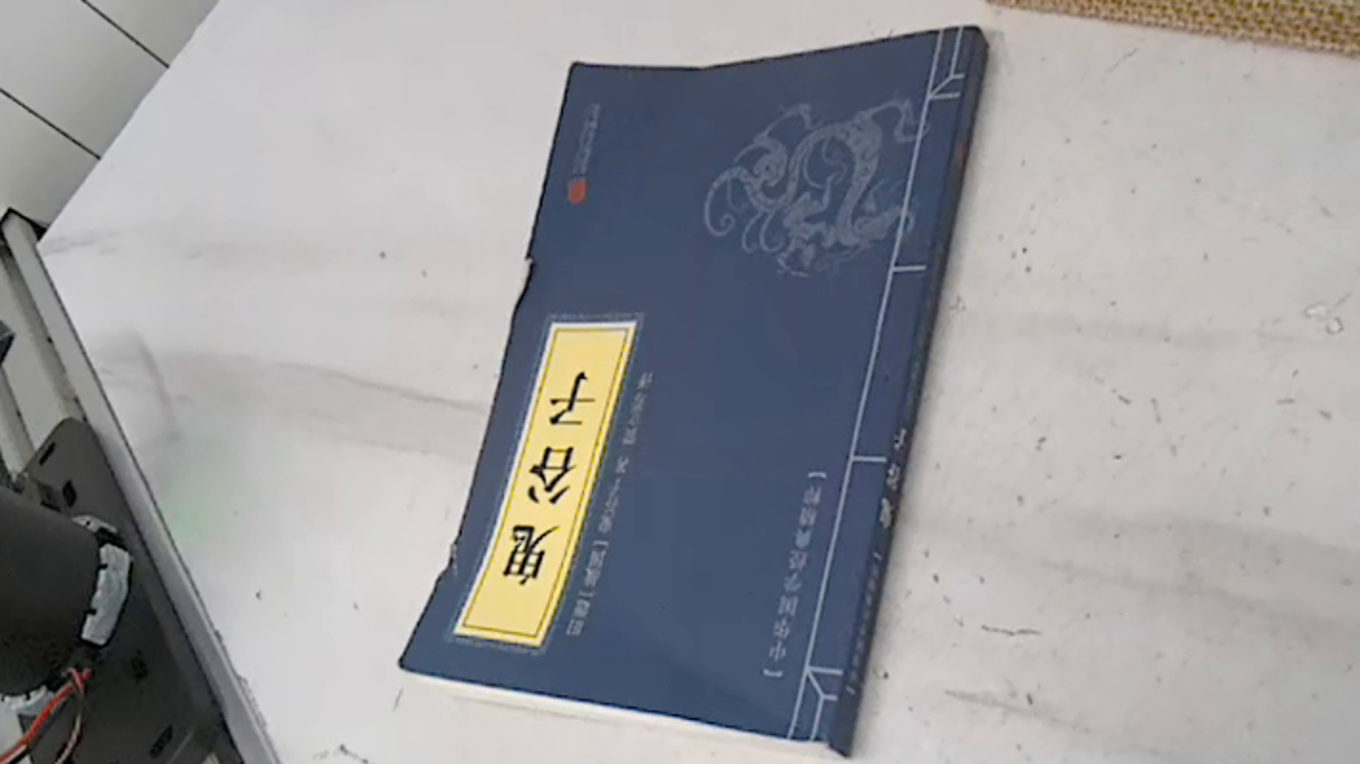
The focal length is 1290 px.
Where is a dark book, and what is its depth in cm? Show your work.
Position in the image: (661, 579)
Opposite edges: (624, 711), (754, 63)
Apparent span = √((754 − 624)² + (711 − 63)²) = 661 px
Physical span ≈ 17.9 cm
Depth = focal length × physical span ÷ apparent span = 1290 × 17.9 ÷ 661 = 34.9 cm
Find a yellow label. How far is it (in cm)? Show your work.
Position in the image: (585, 355)
Opposite edges: (501, 642), (602, 323)
Apparent span = √((602 − 501)² + (642 − 323)²) = 335 px
Physical span ≈ 8.9 cm
Depth = focal length × physical span ÷ apparent span = 1290 × 8.9 ÷ 335 = 34.3 cm
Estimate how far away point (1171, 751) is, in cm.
25.0
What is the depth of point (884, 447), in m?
0.30
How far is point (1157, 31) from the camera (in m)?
0.32
